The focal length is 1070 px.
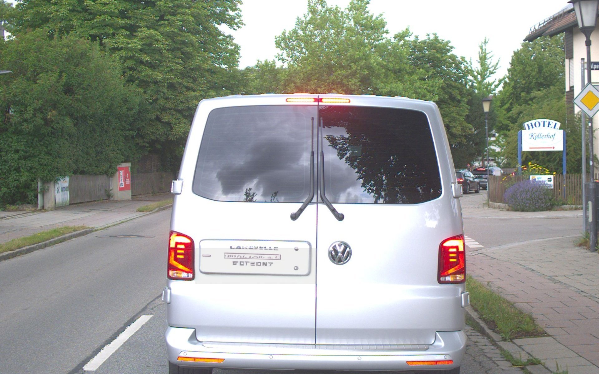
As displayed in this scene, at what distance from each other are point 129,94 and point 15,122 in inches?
283

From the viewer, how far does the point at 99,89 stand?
34007mm

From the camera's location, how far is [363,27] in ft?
259

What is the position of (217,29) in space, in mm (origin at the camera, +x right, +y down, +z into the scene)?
(-3670, -7080, 49379)

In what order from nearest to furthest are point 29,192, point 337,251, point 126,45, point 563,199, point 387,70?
1. point 337,251
2. point 563,199
3. point 29,192
4. point 126,45
5. point 387,70

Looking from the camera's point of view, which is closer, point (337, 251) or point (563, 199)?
point (337, 251)

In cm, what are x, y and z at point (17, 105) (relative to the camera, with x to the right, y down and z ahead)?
(-882, -241, 3359)

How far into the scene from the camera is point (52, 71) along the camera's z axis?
33.5 meters

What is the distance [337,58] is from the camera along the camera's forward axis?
79.7 metres

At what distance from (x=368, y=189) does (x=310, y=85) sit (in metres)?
73.6

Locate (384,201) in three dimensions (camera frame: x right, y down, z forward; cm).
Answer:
(50, 10, 608)

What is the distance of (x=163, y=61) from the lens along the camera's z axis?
45968mm

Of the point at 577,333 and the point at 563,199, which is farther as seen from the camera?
the point at 563,199

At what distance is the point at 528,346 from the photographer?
29.8ft

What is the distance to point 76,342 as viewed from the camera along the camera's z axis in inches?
365

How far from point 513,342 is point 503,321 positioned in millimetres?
704

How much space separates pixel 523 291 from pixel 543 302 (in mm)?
997

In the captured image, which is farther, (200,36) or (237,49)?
(237,49)

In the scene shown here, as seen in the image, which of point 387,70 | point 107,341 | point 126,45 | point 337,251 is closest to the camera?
point 337,251

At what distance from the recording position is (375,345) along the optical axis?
6.05 meters

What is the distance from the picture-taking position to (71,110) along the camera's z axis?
112ft

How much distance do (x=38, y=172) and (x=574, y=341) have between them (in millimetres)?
26638

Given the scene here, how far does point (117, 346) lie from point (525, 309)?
422 cm
